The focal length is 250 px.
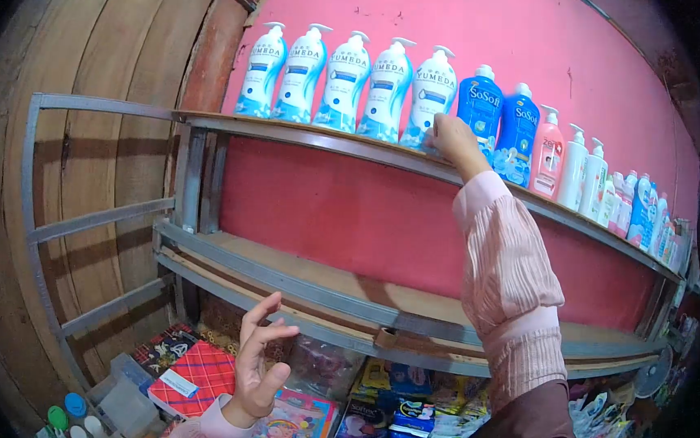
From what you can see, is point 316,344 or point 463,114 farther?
point 316,344

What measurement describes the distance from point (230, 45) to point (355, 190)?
28.22 inches

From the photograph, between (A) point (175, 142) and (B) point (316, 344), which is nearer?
(A) point (175, 142)

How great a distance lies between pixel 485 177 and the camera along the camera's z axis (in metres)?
0.278

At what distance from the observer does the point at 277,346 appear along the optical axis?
657mm

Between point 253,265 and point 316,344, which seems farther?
point 316,344

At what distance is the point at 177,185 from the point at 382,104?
1.907ft

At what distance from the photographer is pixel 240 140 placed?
701mm

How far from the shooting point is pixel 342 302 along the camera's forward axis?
1.385ft

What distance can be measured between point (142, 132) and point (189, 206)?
0.277 meters

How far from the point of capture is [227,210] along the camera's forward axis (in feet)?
2.612

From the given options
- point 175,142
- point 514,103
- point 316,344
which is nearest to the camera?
point 514,103

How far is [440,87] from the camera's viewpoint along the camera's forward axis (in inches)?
16.49

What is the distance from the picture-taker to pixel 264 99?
0.473 metres

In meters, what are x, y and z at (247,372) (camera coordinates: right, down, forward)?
(-0.103, 0.158, 0.206)

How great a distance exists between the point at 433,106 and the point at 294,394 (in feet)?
2.804

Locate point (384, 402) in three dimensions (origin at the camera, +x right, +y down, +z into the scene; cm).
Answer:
(11.7, 56.3, 61.4)

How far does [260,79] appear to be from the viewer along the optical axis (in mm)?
455

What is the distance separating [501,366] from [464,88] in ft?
1.532

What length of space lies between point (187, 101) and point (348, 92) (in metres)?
0.538

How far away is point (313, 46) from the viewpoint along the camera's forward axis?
1.422ft

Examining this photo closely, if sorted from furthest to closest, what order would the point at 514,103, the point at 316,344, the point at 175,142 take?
the point at 316,344
the point at 175,142
the point at 514,103

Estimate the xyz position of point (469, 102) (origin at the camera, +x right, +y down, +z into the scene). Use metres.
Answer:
(0.236, -0.226, 0.411)
